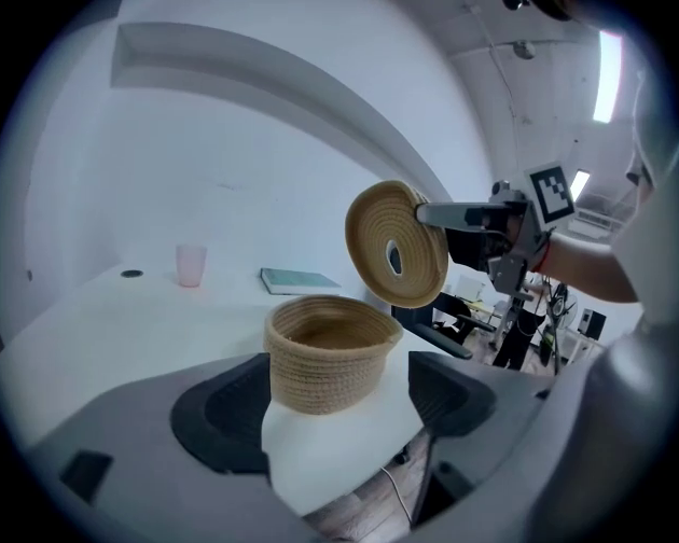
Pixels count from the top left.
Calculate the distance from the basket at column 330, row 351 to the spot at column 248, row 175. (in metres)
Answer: My estimate is 0.581 m.
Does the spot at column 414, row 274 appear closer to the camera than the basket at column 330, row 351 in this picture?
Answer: No.
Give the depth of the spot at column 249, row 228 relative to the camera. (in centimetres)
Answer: It's 50.6 cm away.
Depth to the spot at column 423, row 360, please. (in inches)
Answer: I'd say 2.6 in.
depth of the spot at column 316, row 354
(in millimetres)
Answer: Looks like 123 mm.
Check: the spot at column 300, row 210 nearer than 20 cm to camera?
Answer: No.
